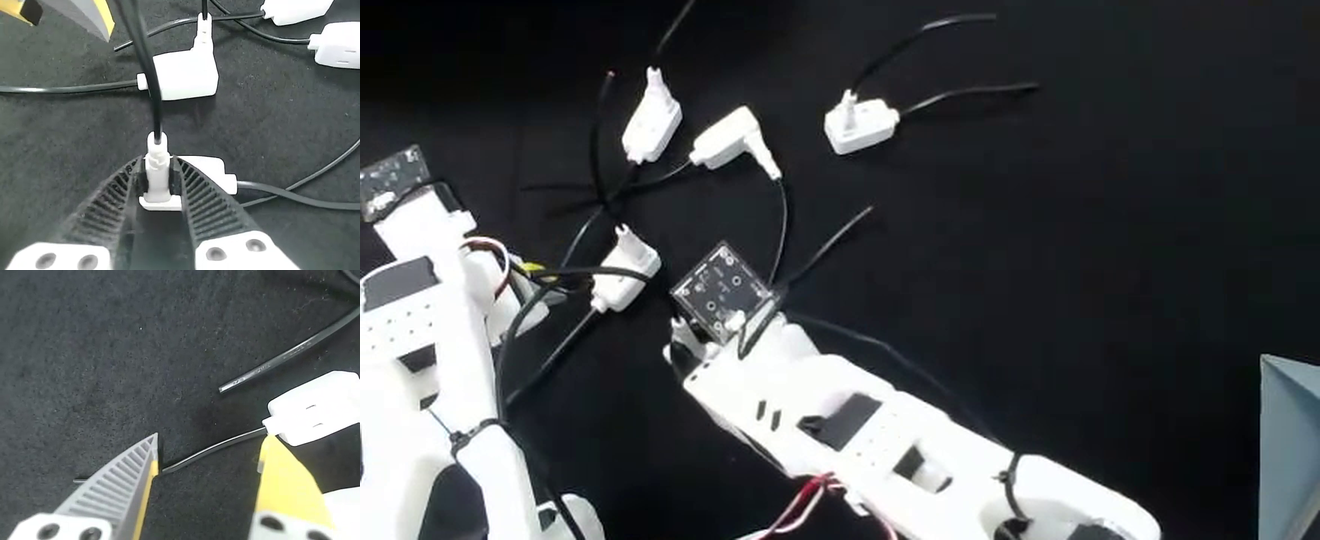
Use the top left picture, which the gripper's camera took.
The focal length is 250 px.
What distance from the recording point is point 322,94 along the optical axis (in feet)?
0.62

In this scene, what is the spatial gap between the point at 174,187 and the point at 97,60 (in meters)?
0.13

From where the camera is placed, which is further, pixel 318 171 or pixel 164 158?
pixel 318 171

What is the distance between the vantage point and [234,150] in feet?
0.56

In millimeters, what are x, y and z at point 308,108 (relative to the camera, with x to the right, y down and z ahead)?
(94, -16, 184)

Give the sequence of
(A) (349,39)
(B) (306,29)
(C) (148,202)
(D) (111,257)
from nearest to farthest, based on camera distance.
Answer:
(D) (111,257), (C) (148,202), (A) (349,39), (B) (306,29)

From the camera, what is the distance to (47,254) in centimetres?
7.4

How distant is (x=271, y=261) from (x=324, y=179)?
11.3 centimetres

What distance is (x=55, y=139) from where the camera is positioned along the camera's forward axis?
6.97 inches

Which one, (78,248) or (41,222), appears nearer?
(78,248)

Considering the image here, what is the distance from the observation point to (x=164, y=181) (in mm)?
128

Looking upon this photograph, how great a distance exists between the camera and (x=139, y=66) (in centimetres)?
20.1

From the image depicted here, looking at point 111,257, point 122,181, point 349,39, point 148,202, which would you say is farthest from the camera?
point 349,39

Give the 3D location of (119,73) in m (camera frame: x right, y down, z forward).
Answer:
(-0.044, -0.044, 0.198)

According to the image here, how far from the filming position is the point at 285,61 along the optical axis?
0.20 meters

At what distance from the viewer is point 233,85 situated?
0.632 feet

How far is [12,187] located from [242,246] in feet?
0.50

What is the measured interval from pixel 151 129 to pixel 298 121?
0.340 ft

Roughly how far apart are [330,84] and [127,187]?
0.556 feet

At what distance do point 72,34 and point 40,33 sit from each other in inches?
1.10

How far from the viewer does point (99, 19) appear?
12.6 centimetres

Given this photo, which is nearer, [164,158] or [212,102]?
[164,158]

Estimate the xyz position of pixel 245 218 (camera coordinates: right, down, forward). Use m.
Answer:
(0.024, 0.030, 0.089)
